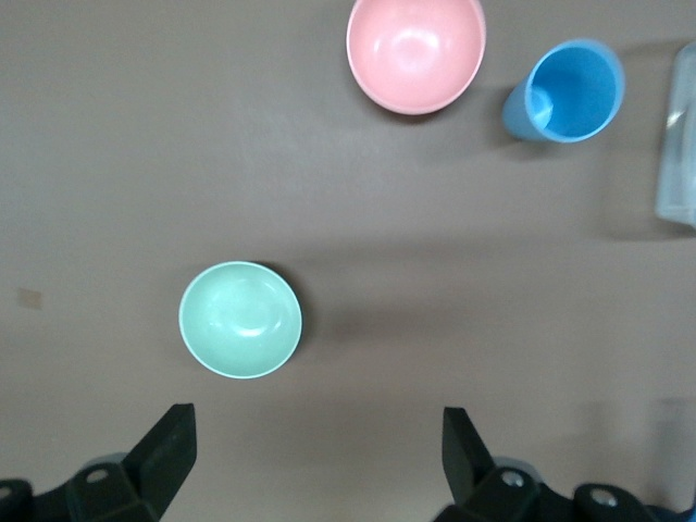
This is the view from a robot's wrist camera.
(1) how far to the pink bowl from the fingertips
Roughly is fine. Answer in a sentence. If something is missing from the image, reply "skip".
Solution: Distance from the claw tips to the pink bowl is estimated at 42 cm.
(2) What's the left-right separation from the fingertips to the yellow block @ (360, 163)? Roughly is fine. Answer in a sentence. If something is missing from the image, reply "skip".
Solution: skip
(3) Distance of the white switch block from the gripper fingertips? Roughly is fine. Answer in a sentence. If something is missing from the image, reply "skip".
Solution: skip
(4) Give me the side offset to the green bowl @ (240, 320), measured from the fingertips. Roughly is fine. Answer in a sentence. If something is missing from the image, reply "skip".
Solution: The left/right displacement of the green bowl @ (240, 320) relative to the tool tip is 12 cm left.
(5) Must the jaws be moved left so they line up with the blue cup @ (569, 91)? (Y/N)
If something is missing from the image, reply "skip".
Solution: N
